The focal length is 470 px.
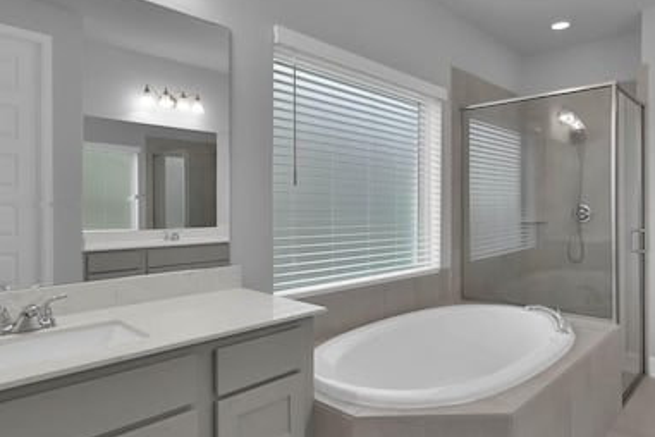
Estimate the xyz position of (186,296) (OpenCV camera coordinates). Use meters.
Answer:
(-0.53, 0.30, 1.87)

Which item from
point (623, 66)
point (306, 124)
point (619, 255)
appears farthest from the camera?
point (623, 66)

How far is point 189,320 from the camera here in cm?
153

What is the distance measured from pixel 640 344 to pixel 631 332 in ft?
0.47

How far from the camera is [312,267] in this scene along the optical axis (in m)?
2.38

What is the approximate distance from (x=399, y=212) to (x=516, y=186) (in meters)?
0.89

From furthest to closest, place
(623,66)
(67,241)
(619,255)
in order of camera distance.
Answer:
1. (623,66)
2. (619,255)
3. (67,241)

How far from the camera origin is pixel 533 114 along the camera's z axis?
3.03m

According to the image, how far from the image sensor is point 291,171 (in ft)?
7.47

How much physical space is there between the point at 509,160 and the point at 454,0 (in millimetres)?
1133

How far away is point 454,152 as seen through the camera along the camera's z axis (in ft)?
10.5

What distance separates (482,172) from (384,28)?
120 cm

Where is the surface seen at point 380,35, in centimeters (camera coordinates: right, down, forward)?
(32, -105, 266)

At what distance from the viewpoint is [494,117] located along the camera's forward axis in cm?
316

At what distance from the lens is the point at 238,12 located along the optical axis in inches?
79.9

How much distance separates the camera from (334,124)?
248cm

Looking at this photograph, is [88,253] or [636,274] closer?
[88,253]

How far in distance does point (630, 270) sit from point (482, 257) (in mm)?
961

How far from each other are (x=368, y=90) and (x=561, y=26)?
1856 mm

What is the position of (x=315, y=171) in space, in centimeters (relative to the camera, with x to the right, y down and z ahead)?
(-5, -24, 240)

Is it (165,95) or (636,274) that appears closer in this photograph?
(165,95)

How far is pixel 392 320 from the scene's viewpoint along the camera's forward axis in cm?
258
